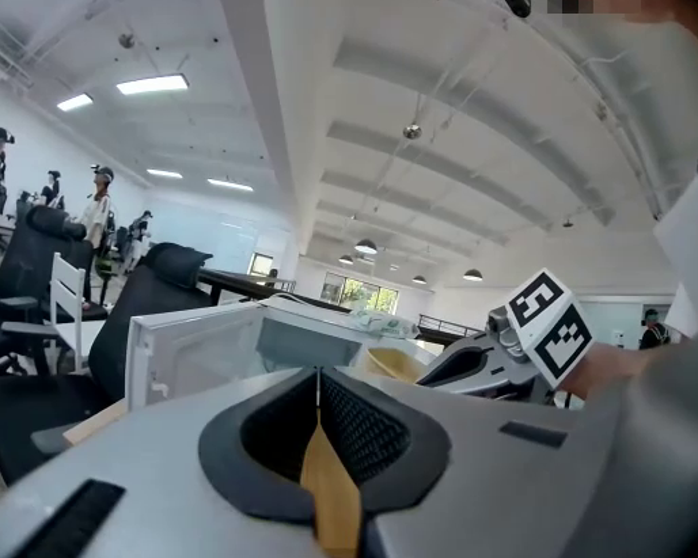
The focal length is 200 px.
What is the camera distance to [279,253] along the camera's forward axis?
16.050 ft

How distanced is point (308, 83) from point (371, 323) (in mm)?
2113

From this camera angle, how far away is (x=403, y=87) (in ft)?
6.639

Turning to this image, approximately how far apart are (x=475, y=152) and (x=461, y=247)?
355.5cm

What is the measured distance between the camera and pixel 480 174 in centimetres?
343.8

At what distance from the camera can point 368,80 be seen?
2.018 m

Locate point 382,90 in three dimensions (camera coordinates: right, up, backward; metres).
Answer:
(0.538, 2.506, -2.155)

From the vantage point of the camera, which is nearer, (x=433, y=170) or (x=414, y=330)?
(x=414, y=330)

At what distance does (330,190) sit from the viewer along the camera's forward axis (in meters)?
4.891

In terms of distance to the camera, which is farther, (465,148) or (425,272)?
(425,272)

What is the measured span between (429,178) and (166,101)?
538.0cm

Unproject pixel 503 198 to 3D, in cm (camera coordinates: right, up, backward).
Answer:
(334.0, 163.6, -378.8)

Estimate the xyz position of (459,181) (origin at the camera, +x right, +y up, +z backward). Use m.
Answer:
(2.179, 1.835, -3.566)

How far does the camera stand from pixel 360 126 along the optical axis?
299.2 centimetres

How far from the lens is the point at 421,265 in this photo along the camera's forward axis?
648.6cm

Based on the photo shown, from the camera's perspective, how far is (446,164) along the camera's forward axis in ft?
11.421

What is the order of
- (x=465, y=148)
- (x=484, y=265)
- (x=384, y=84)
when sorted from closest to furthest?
(x=384, y=84)
(x=465, y=148)
(x=484, y=265)

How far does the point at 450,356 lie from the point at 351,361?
16.09 inches

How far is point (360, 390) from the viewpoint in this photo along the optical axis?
8.5 centimetres

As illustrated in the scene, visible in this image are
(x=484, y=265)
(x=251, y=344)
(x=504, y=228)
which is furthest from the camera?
(x=484, y=265)

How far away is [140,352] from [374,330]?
0.488 m

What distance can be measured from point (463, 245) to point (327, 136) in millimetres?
5095

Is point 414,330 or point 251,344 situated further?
point 414,330
